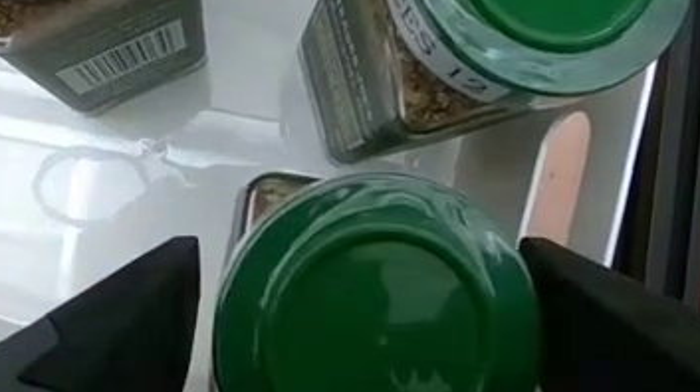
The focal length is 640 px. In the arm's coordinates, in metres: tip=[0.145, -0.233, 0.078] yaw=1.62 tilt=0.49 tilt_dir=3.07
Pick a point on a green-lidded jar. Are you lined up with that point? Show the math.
Green-lidded jar: pixel (377, 330)
Going straight down, the gripper lands at: (358, 258)
Gap right in the picture ≈ -0.002 m
Gap up in the picture ≈ -0.008 m
Picture right, in the arm's axes = (cos(yaw), sin(yaw)) = (cos(1.62), sin(1.62)) = (-0.049, 0.999)
Picture up, in the arm's axes = (-sin(yaw), cos(yaw)) = (-0.999, -0.049)
Move = gap right * picture right + gap up * picture up = -0.002 * (-0.049, 0.999) + (-0.008) * (-0.999, -0.049) = (0.008, -0.002) m
New position = tip + move = (0.145, -0.233) + (0.008, -0.002) = (0.153, -0.235) m
Length of the move = sqrt(0.008^2 + (-0.002)^2) = 0.008 m
Lined up (within 0.02 m)? 0.008 < 0.02, so yes
